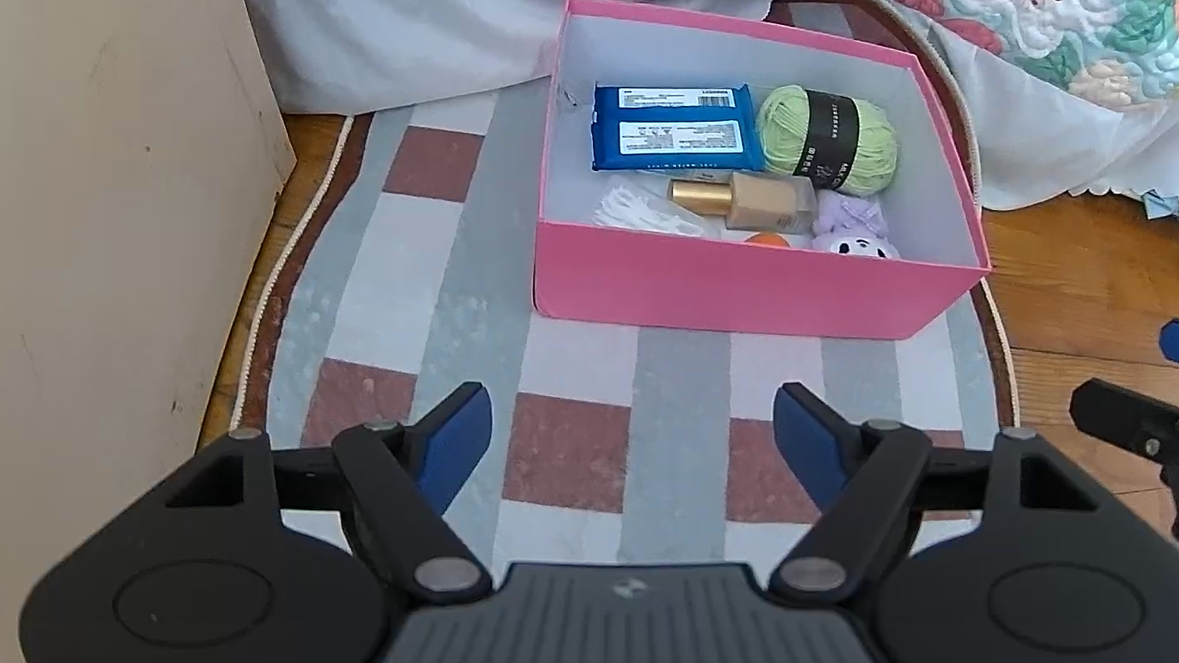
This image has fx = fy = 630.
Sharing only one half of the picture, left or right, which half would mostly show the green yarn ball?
Right.
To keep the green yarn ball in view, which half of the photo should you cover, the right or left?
Left.
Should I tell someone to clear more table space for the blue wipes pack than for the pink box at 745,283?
No.
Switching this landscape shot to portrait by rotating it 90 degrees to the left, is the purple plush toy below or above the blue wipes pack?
Above.
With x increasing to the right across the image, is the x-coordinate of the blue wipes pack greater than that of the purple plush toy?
No.
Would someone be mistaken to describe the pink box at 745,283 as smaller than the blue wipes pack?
Yes.
